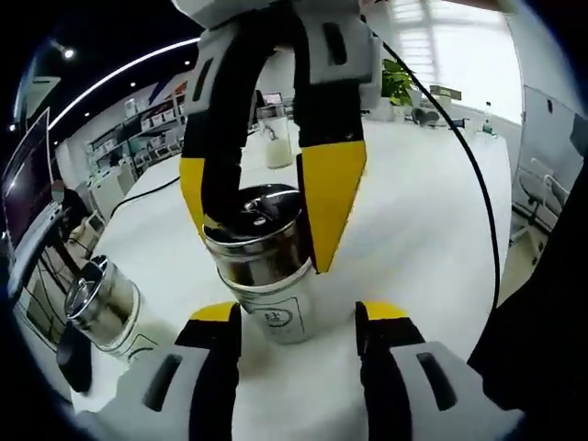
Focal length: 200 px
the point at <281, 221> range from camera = 0.067 m.
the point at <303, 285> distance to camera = 0.080 m.
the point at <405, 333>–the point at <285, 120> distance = 0.366 m.
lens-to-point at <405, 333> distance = 0.063 m.
